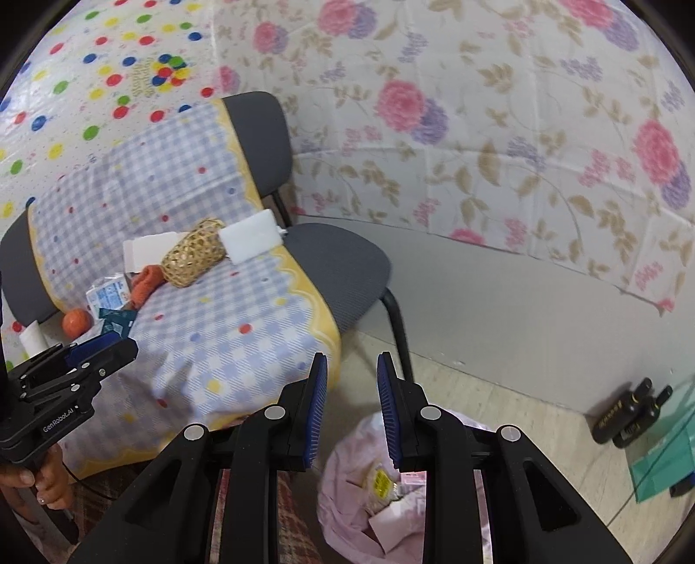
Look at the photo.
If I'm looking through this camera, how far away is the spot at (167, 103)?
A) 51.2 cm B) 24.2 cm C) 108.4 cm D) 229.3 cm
A)
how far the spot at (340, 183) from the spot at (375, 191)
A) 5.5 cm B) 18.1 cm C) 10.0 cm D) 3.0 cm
C)
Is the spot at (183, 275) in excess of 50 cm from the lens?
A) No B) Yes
A)
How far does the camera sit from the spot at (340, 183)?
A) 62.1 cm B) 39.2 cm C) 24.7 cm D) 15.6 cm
A)
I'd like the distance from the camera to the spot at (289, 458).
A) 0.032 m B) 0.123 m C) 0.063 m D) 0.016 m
C)
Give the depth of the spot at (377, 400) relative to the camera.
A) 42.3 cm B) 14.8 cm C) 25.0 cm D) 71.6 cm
D)
